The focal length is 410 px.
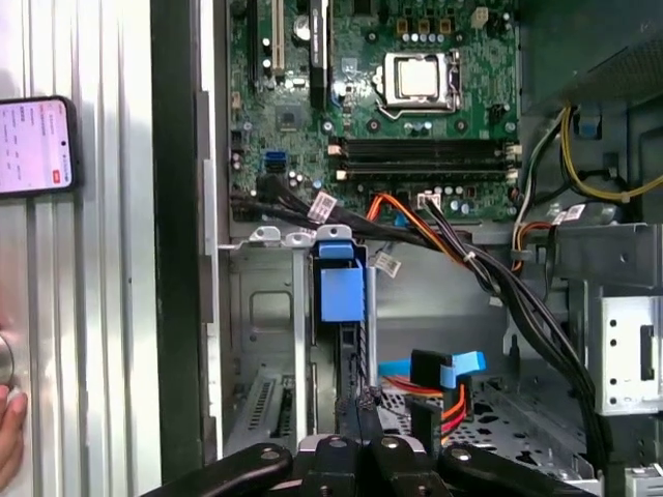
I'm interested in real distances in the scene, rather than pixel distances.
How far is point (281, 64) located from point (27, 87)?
220mm

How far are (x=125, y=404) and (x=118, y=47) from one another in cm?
31.1

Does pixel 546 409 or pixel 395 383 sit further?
pixel 546 409

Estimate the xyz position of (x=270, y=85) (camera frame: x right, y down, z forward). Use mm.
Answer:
(-49, -139, 337)

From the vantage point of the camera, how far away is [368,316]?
21.7 cm

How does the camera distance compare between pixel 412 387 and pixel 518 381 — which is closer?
pixel 412 387

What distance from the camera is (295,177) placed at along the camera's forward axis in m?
0.338

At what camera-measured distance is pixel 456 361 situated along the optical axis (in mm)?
171

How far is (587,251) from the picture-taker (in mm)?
264

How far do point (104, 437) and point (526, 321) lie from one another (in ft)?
1.171

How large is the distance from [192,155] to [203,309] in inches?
2.76

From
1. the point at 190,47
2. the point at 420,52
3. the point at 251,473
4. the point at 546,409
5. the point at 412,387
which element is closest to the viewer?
the point at 251,473

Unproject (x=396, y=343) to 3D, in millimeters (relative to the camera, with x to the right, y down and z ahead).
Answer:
(59, 80, 367)

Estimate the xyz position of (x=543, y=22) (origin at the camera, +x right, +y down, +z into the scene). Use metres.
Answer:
(0.171, -0.186, 0.325)

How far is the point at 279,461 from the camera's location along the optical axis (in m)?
0.102

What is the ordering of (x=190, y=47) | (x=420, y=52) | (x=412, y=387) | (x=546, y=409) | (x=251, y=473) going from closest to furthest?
(x=251, y=473), (x=190, y=47), (x=412, y=387), (x=546, y=409), (x=420, y=52)

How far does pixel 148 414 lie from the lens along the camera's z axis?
357 mm

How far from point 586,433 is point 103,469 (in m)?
0.380

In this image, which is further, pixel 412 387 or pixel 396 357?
pixel 396 357

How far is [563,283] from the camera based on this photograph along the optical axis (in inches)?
14.15

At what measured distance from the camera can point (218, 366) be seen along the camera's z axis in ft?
0.637

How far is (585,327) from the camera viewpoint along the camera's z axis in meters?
0.270

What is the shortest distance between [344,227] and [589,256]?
17.2cm
